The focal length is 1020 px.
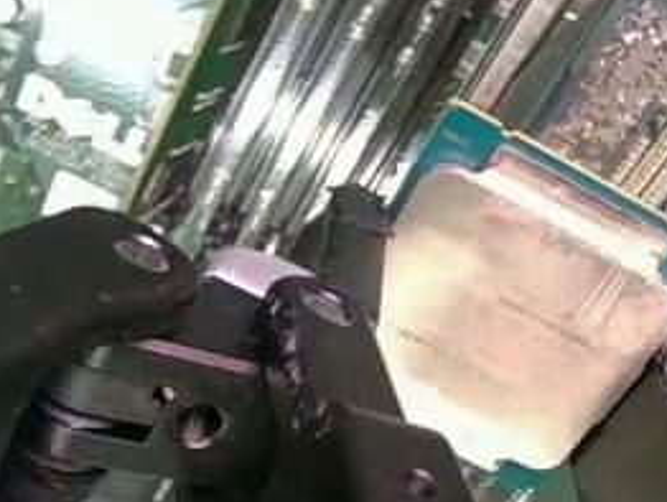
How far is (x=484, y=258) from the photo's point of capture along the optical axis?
0.137 m

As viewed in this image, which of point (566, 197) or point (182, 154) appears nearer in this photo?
point (566, 197)

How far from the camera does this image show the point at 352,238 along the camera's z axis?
133 mm

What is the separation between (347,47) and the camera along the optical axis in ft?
0.629

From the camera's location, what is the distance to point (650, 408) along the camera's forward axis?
138 mm

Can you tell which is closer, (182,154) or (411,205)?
(411,205)

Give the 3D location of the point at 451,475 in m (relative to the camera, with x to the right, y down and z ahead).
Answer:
(0.010, 0.020, 0.087)

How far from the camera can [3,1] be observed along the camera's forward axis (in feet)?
0.647

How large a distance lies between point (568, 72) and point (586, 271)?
0.063m

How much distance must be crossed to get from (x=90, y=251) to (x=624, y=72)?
0.385 feet

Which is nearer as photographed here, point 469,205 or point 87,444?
point 87,444

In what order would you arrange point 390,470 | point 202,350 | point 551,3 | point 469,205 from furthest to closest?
point 551,3
point 469,205
point 202,350
point 390,470

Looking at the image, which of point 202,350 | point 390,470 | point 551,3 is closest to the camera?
point 390,470

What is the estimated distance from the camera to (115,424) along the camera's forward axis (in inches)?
4.03

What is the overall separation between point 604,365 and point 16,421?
8.4 centimetres

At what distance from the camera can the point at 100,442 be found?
9.9 cm

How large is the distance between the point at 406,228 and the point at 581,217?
0.024 m

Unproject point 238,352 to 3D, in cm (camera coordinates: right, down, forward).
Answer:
(-1.0, 1.1, 10.9)

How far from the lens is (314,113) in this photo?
0.652 feet

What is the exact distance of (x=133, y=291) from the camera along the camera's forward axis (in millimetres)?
100

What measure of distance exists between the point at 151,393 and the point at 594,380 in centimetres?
7.0

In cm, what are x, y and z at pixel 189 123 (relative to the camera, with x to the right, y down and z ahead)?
(-2.4, -2.1, 18.0)

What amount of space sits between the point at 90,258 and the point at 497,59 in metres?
0.109
